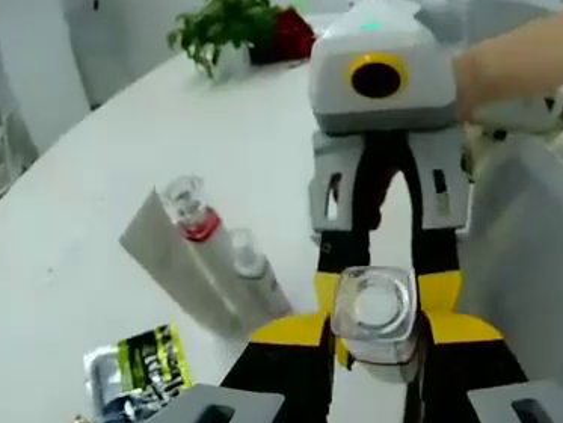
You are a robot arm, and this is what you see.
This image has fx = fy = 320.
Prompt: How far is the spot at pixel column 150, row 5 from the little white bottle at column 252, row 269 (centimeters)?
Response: 306 cm

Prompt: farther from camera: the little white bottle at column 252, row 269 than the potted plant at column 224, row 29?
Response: No

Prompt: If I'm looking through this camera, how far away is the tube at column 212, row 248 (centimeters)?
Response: 31 cm

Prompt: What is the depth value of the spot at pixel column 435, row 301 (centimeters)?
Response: 13 cm

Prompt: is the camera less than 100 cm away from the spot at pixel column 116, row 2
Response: No

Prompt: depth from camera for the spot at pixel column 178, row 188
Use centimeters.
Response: 29 cm

